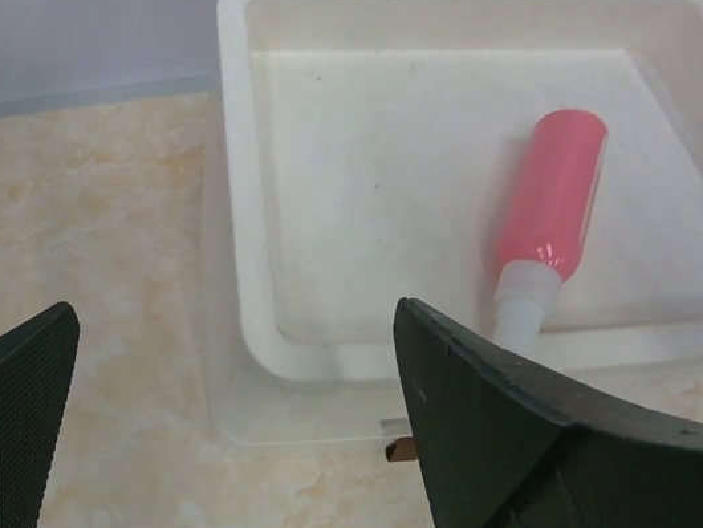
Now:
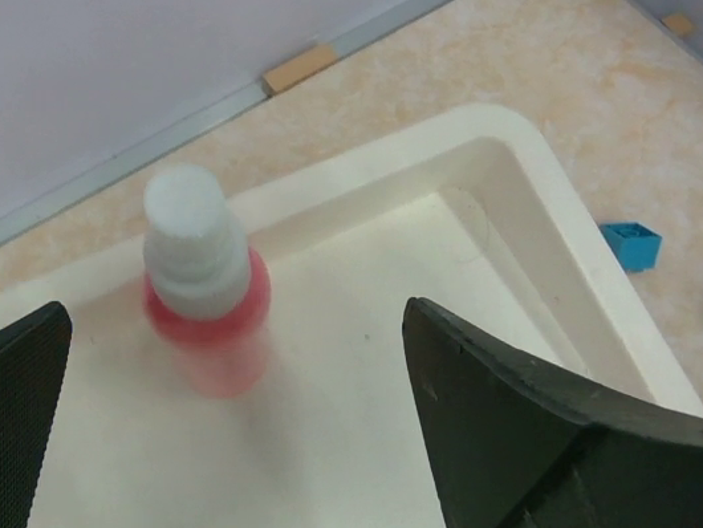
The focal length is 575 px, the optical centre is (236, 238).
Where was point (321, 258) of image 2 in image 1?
[539, 57]
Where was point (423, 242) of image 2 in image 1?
[610, 72]
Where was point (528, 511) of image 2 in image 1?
on the gripper
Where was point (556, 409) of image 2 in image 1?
on the gripper
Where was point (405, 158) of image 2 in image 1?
out of view
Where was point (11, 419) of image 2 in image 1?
on the gripper
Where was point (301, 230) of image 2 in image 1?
[542, 21]
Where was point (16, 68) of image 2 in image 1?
out of view
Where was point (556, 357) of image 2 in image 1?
[689, 158]
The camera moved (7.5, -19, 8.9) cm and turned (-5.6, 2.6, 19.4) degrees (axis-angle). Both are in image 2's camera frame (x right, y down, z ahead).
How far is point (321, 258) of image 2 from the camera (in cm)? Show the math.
Same point in image 1: (539, 57)
Lens distortion: small
Corrected for the turn = (539, 57) rotated by (5.6, -2.6, -19.4) degrees = (432, -91)
Disparity in y = -91 - 258 = -349 px
Pixels from centre = -91 - 238 = -329 px
Depth = (focal length * move down - pixels from centre * move ahead) / disparity = (575 * (-19) - (-329) * 8.9) / (-349) = (-10925 - (-2928.1)) / (-349) = -7996.9 / (-349) = 22.9 cm
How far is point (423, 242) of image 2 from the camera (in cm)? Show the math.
Same point in image 1: (610, 72)
Lens distortion: small
Corrected for the turn = (610, 72) rotated by (5.6, -2.6, -19.4) degrees = (503, -99)
Disparity in y = -99 - 242 = -341 px
Pixels from centre = -99 - 238 = -337 px
Depth = (focal length * move down - pixels from centre * move ahead) / disparity = (575 * (-19) - (-337) * 8.9) / (-341) = (-10925 - (-2999.3)) / (-341) = -7925.7 / (-341) = 23.2 cm
